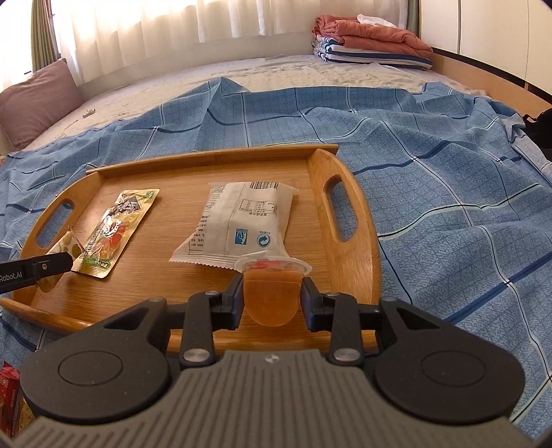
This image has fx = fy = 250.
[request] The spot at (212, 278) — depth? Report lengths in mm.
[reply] 195mm
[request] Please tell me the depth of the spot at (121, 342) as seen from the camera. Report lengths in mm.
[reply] 55mm
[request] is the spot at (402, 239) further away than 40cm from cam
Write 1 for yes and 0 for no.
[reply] 0
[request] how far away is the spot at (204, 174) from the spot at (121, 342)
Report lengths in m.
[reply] 0.273m
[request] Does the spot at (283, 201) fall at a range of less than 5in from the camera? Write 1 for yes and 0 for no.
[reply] 0
